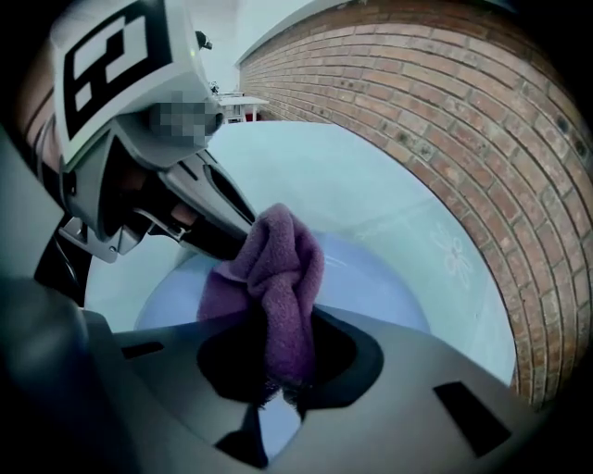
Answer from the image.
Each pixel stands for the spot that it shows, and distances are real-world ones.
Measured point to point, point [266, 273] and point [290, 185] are 16.4 cm apart.
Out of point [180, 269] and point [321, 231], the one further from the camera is point [321, 231].
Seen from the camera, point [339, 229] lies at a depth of 18.0 cm.
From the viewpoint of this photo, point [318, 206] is 19.9 cm away.
